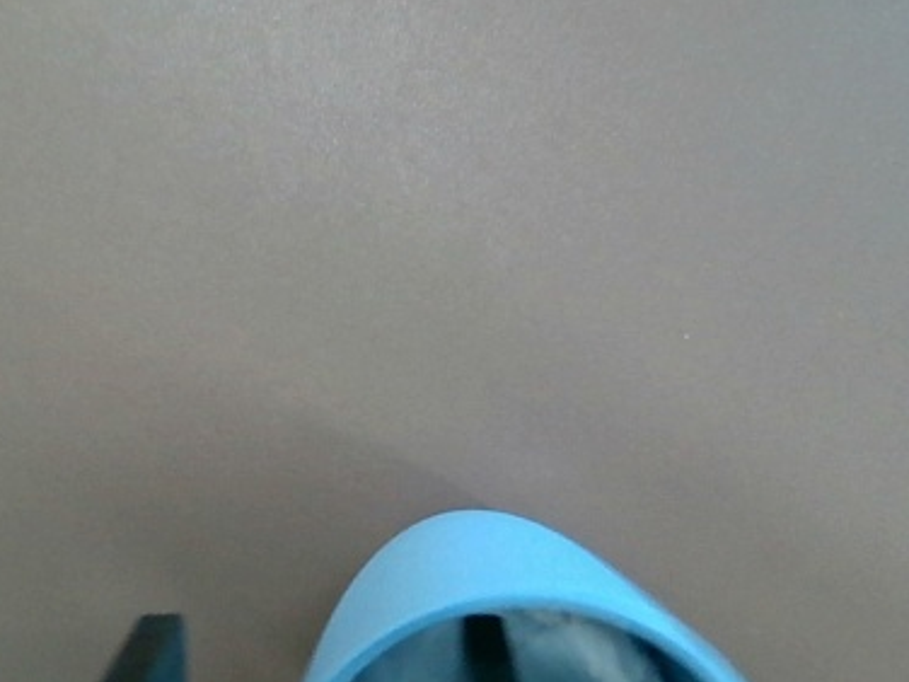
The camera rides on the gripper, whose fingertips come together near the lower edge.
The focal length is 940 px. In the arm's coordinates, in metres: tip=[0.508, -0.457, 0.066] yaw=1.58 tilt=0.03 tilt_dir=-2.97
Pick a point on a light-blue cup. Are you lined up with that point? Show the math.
Light-blue cup: pixel (470, 559)
Spot straight below the gripper: (319, 664)
Error right in the picture ≈ 0.027 m
Error up in the picture ≈ 0.015 m
Picture right, in the arm's axes = (cos(yaw), sin(yaw)) = (cos(1.58), sin(1.58)) = (-0.009, 1.000)
Picture up, in the arm's axes = (-sin(yaw), cos(yaw)) = (-1.000, -0.009)
Move = error right × picture right + error up × picture up = 0.027 × (-0.009, 1.000) + 0.015 × (-1.000, -0.009) = (-0.015, 0.027) m
Goal = tip + move = (0.508, -0.457) + (-0.015, 0.027) = (0.493, -0.430) m
Length of the move = √((-0.015)² + 0.027²) = 0.031 m
Lined up (within 0.02 m)? 0.031 ≥ 0.02, so no
